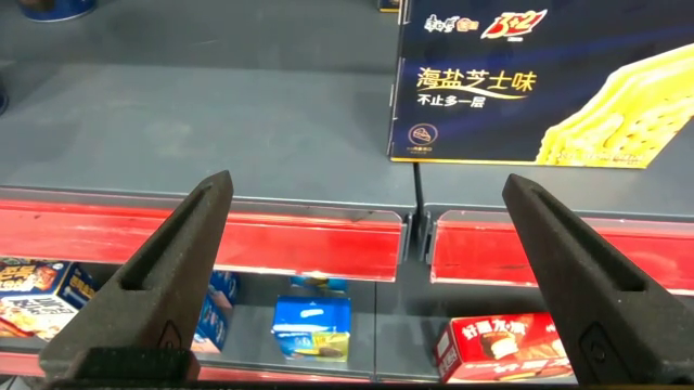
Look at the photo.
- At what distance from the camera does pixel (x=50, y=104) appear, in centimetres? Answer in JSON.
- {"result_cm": 27.0}
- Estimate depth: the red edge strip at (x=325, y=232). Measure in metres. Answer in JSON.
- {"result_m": 0.203}
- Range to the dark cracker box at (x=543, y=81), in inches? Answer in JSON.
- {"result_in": 7.0}
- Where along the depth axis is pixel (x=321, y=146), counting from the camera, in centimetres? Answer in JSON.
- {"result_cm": 23.6}
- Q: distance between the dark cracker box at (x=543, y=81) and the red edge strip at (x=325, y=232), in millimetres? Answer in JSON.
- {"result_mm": 139}
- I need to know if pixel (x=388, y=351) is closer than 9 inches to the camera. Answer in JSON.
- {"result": false}
